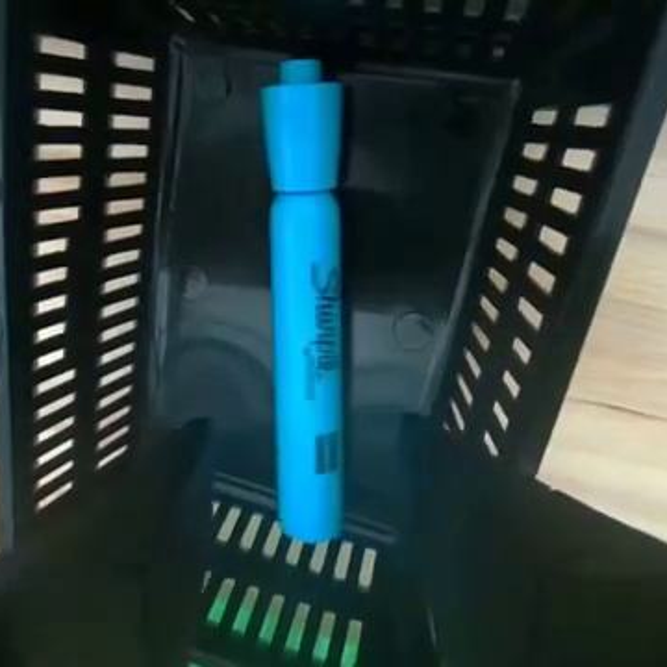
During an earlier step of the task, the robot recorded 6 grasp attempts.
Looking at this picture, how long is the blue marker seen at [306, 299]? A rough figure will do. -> Approximately 12 centimetres
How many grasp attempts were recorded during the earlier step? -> The robot recorded 6 grasp attempts.
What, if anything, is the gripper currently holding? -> The gripper does not appear to be holding anything.
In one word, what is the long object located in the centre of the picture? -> Marker
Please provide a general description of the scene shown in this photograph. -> The photograph looks down into a black plastic basket with rows of slots in its sides. A blue Sharpie marker lies inside the basket. A light wood-patterned surface is visible outside the basket on the right.
